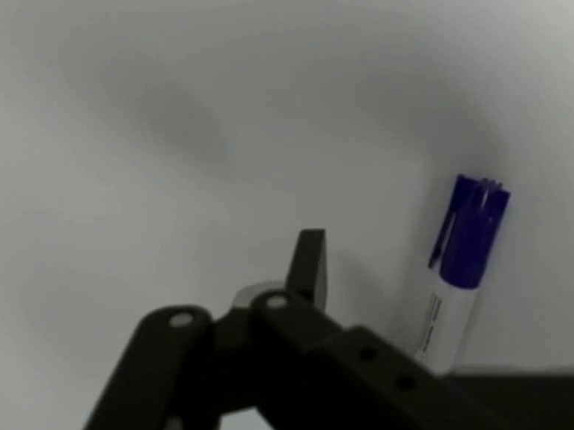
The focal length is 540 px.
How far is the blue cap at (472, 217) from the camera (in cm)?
19.3
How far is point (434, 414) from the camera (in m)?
0.076
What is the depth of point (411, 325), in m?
0.211
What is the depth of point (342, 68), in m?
0.184
